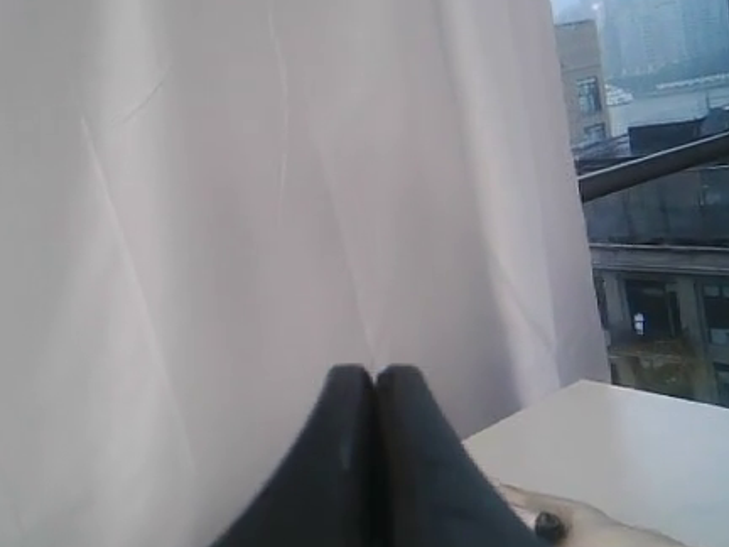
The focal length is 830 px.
Is pixel (184, 16) less than 1000 mm away from where the picture was taken? Reply YES or NO. -> YES.
Between pixel (164, 49) and pixel (711, 63), how far is it? Reply in plain English. -> The distance from pixel (711, 63) to pixel (164, 49) is 1895 mm.
What depth does the camera see pixel (451, 367) at? Reply in plain English. -> Looking through the camera, pixel (451, 367) is about 1050 mm away.
Give the 3D distance separating pixel (184, 16) and pixel (564, 433). Reply in plain English. -> The segment joining pixel (184, 16) and pixel (564, 433) has a length of 627 mm.
Compute the depth of pixel (280, 377) in camera coordinates. Reply in plain English. -> Measured from the camera, pixel (280, 377) is 916 mm away.
How far are pixel (451, 367) and pixel (280, 377) from each other? Reply in plain English. -> The direct distance between pixel (451, 367) and pixel (280, 377) works out to 240 mm.
Work out how far pixel (164, 49) is from the camera's viewpoint. Reply in plain English. -> Pixel (164, 49) sits 834 mm from the camera.
